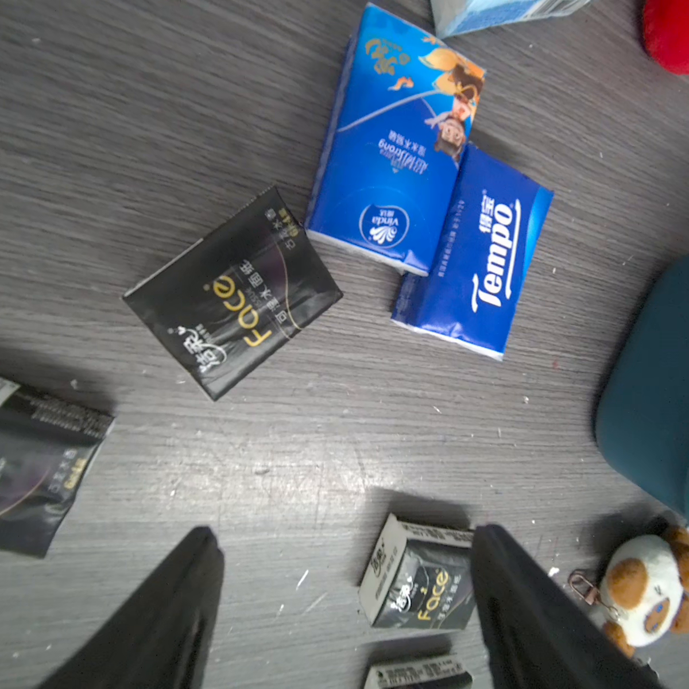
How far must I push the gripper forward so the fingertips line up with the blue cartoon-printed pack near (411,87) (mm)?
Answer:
94 millimeters
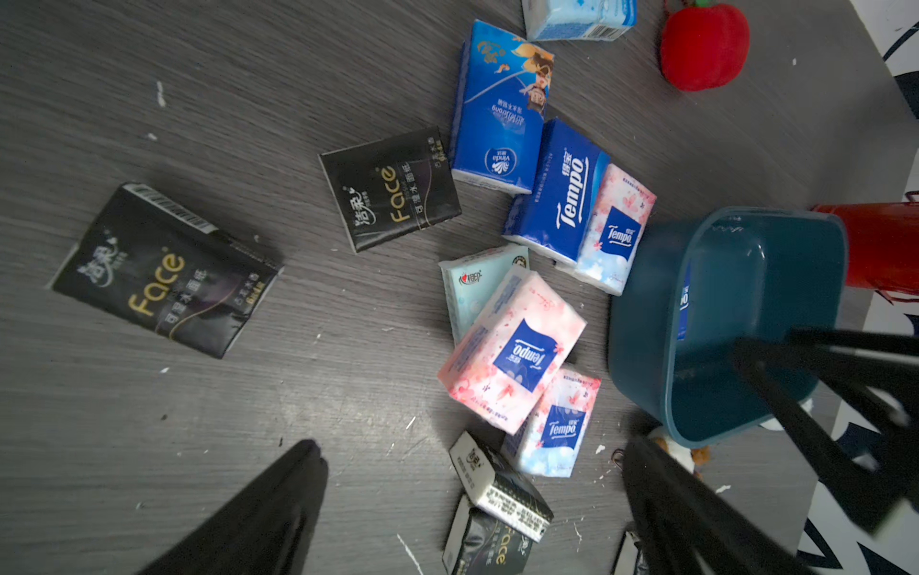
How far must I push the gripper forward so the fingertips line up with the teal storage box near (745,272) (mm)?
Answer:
236 millimeters
